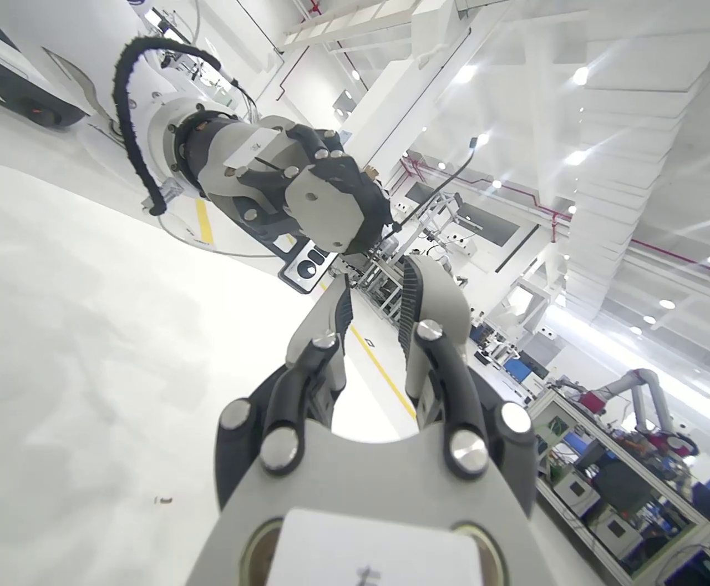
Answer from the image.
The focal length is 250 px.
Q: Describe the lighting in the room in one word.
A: Bright
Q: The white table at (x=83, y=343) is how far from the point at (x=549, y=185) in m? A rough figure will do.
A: 7.4
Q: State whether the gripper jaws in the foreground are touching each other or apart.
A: The gripper jaws are apart, with a gap between them.
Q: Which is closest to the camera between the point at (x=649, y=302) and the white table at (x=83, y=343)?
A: white table at (x=83, y=343)
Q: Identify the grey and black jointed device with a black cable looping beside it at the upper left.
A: It is another robot arm with a gripper on its end.
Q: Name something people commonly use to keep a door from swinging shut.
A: A doorstop
